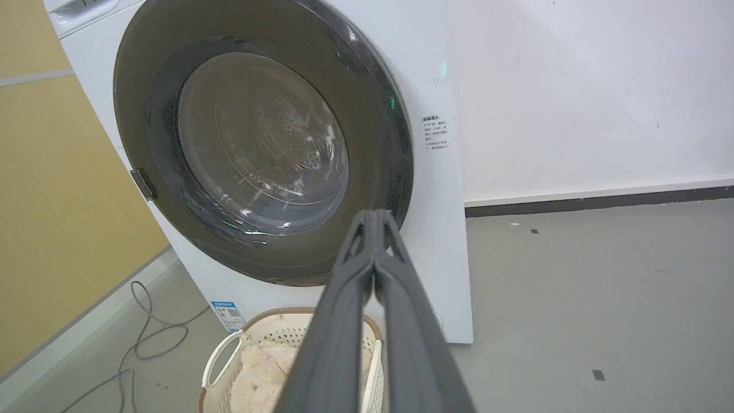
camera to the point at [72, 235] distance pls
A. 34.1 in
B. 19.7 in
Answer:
A. 34.1 in
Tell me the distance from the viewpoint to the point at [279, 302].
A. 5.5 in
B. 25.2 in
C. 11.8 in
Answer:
B. 25.2 in
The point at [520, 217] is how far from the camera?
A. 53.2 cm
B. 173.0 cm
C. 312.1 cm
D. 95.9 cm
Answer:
D. 95.9 cm
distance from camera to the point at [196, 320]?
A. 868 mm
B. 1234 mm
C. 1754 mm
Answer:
A. 868 mm
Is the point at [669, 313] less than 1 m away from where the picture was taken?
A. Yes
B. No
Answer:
A. Yes
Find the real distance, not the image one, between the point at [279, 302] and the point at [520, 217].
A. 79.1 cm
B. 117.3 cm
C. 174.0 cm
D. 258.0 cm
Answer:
A. 79.1 cm
